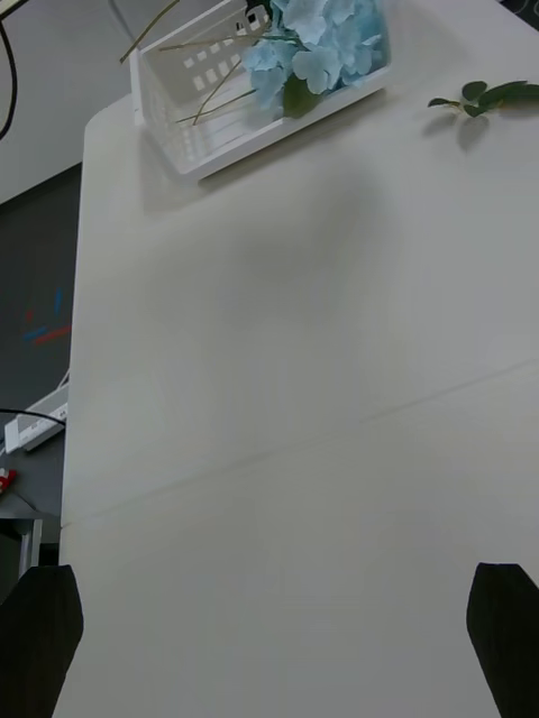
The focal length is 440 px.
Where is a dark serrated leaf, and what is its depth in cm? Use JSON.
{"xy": [297, 98], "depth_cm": 59.7}
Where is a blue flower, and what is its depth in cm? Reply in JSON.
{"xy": [320, 71], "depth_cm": 56.3}
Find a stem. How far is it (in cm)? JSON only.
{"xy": [179, 120], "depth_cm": 76.7}
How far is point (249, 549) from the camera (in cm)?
38.9
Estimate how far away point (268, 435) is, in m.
0.435
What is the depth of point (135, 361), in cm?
55.3
